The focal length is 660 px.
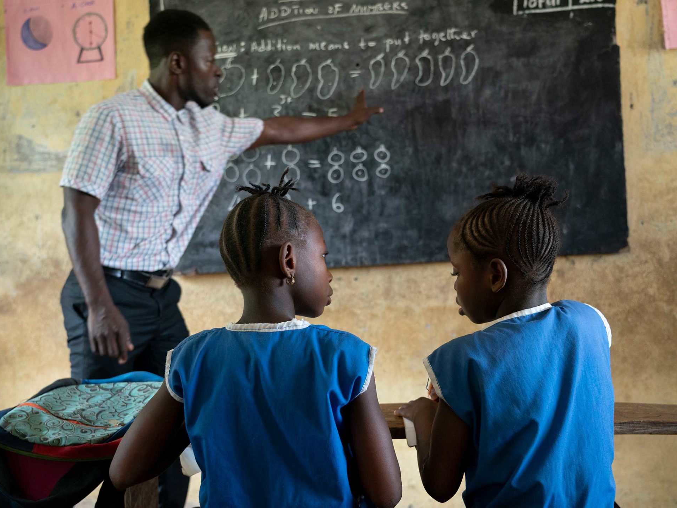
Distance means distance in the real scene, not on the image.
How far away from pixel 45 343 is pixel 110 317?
123cm

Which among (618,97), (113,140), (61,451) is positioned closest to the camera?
(61,451)

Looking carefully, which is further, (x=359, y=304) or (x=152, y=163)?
(x=359, y=304)

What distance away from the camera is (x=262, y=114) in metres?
2.92

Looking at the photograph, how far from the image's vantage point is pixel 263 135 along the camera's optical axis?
2.72 m

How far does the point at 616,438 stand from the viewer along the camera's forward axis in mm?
2823

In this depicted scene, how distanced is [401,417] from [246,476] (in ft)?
1.34

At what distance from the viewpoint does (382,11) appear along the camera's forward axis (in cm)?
286

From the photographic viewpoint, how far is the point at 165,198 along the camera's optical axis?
2355 mm

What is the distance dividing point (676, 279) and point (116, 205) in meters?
2.25

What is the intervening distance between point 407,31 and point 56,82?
1.64 meters

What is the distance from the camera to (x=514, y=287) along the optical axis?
1.23 m

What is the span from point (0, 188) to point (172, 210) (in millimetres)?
1249

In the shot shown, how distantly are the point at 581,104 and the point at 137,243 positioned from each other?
186 centimetres

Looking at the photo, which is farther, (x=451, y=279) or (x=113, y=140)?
(x=451, y=279)

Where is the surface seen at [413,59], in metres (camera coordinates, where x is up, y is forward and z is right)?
(0.84, 2.84, 0.32)

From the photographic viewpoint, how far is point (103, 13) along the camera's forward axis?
3.04m

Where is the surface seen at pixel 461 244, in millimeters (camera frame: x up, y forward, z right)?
(19, 1288, 240)

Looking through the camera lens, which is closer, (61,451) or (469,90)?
(61,451)

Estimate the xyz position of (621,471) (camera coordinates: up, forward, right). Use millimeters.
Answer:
(-929, 2833, 1210)

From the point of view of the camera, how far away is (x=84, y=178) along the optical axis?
2.14 meters

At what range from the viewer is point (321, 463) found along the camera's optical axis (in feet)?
3.58

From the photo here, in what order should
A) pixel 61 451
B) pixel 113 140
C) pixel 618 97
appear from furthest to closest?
pixel 618 97
pixel 113 140
pixel 61 451
